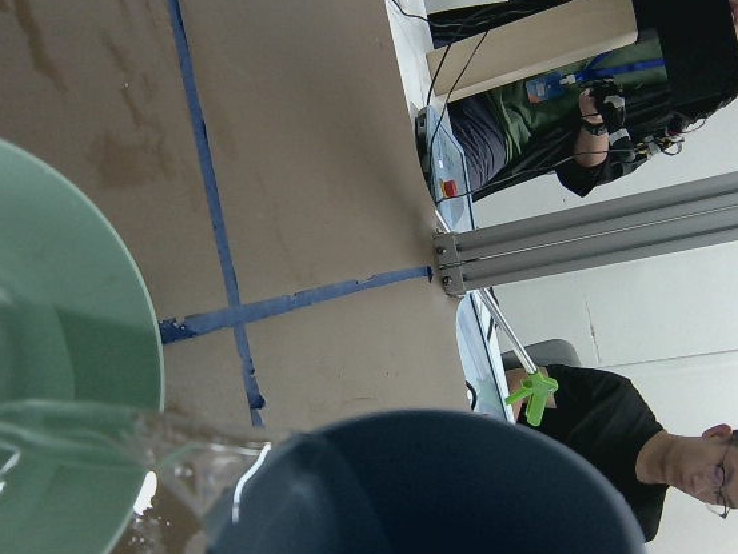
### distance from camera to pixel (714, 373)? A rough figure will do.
231 centimetres or so.

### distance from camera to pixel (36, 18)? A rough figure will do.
23 centimetres or so.

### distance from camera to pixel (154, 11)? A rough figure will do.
30 centimetres or so.

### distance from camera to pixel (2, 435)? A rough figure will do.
18 centimetres or so.

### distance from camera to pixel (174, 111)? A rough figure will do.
30 centimetres or so.

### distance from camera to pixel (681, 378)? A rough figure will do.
236 centimetres or so.

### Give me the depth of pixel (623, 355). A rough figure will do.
I'd estimate 242 centimetres.

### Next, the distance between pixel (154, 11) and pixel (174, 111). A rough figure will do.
Estimated: 5 centimetres.

